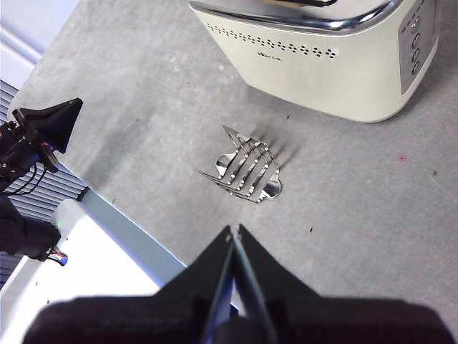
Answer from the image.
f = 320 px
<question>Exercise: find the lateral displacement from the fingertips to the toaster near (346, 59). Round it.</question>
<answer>Right 0.10 meters.</answer>
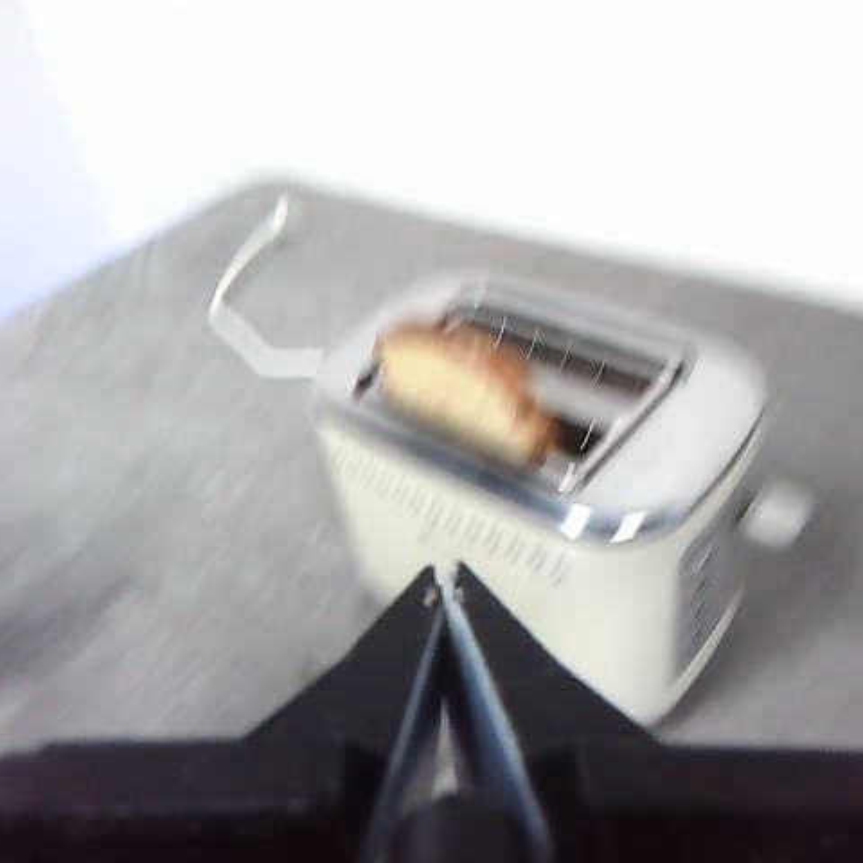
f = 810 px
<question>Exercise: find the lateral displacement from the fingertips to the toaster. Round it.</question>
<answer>Right 0.07 meters.</answer>
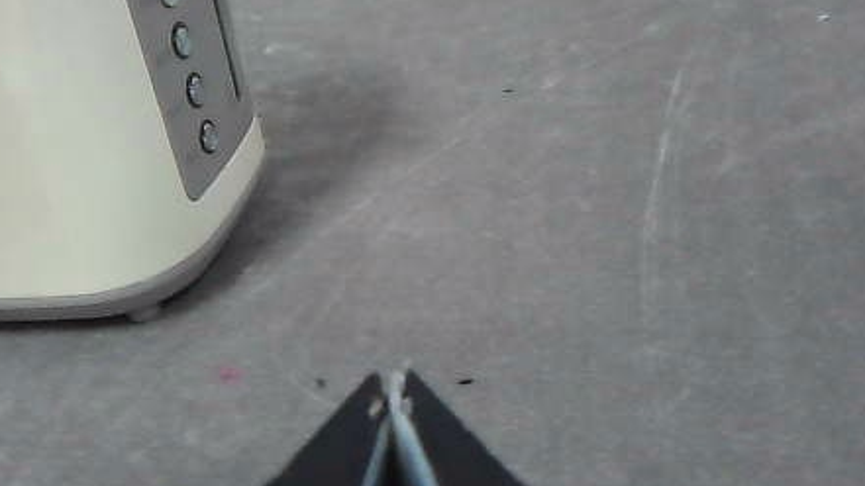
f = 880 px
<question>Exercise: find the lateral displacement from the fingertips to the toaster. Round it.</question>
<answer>Left 0.13 meters.</answer>
